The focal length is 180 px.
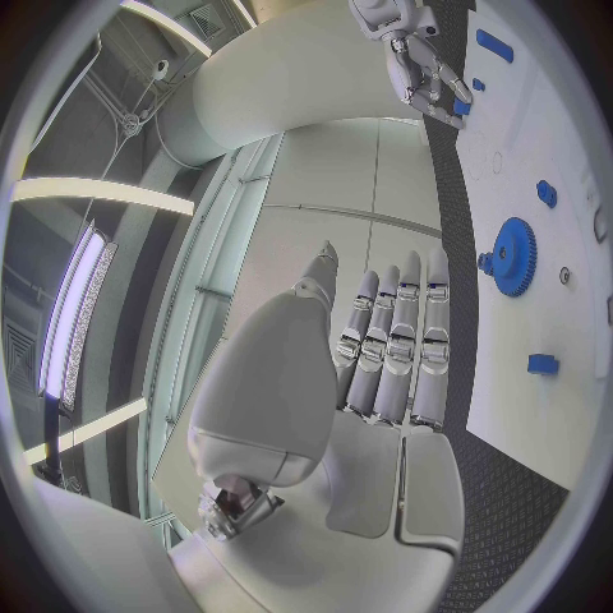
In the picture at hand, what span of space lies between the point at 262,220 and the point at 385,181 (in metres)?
0.938

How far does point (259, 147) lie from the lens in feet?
6.959

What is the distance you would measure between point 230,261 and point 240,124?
3.755 feet

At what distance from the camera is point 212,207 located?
5.695ft

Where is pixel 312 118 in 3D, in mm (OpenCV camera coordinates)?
(22, -1253, 1085)

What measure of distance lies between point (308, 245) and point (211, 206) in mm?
1449

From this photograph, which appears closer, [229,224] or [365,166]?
[365,166]

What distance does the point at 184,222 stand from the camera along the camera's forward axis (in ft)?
4.677

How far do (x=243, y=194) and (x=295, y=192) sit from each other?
1.200 meters

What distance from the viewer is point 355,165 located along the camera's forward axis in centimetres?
109.2

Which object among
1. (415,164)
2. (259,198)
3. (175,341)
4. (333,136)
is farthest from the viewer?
(259,198)

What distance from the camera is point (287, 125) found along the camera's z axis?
3.823 feet

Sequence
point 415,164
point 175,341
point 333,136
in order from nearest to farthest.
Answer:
point 415,164, point 333,136, point 175,341

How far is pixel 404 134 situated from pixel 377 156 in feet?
1.189

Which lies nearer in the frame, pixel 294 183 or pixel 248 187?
pixel 294 183

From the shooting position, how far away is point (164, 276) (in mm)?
1319

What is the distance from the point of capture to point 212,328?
1.678 meters

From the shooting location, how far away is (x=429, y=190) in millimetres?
912

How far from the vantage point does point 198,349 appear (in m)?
1.670

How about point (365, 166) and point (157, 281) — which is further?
point (157, 281)

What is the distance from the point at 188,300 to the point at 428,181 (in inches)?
92.81

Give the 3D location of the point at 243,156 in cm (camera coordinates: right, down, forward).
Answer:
(-93.5, -173.7, 198.1)

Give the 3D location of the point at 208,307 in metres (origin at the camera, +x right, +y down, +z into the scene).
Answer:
(-1.131, -0.024, 1.754)
